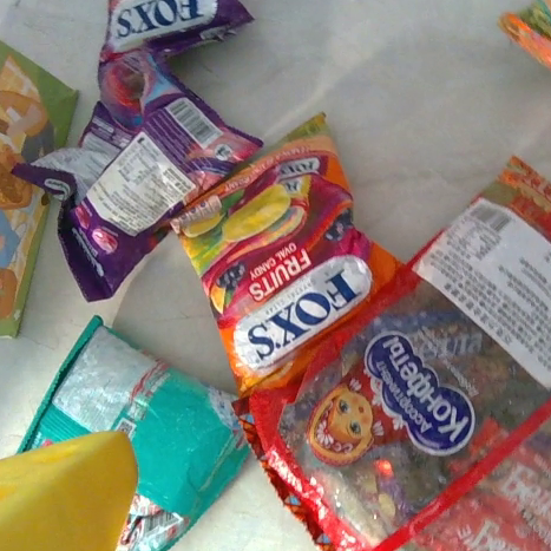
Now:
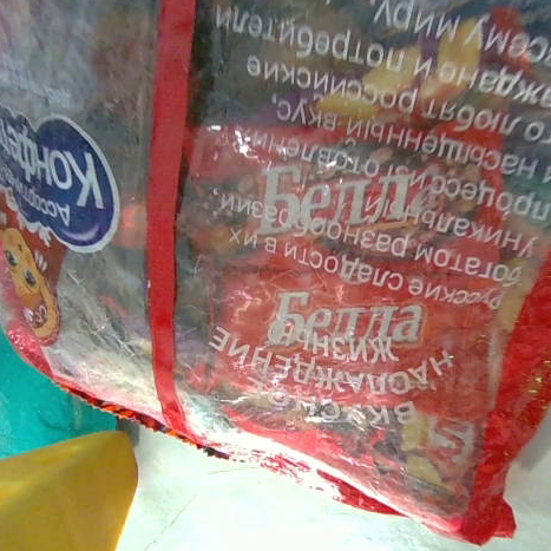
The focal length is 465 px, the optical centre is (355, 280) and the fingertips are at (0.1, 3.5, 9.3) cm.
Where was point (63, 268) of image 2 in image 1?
[395, 444]
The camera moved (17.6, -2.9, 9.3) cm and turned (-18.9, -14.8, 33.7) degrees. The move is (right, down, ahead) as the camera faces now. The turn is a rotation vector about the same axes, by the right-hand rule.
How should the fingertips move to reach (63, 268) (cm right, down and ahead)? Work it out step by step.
Same point in image 1: (395, 444)
Lens distortion: small
With the camera's turn undone = (395, 444) rotated by (18.9, 14.8, -33.7) degrees = (555, 212)
Disparity in x = 555 - 63 = 492 px
Pixels from centre = 555 - 355 = 200 px
Depth = (focal length * move right - pixels from centre * move ahead) / disparity = (465 * 17.6 - 200 * 9.3) / 492 = (8184 - 1860) / 492 = 6324 / 492 = 12.9 cm
Right of the camera = (x - centre x) * depth / focal length = (63 - 355) * 12.9 / 465 = -8.1 cm
Down from the camera = (y - centre y) * depth / focal length = (268 - 280) * 12.9 / 465 = -0.3 cm
Offset = (right, down, depth) - fingertips = (-8.1, -0.3, 12.9) - (0.1, 3.5, 9.3) = (-8.2, -3.8, 3.6) cm
Would closing now pinch that exact spot? no
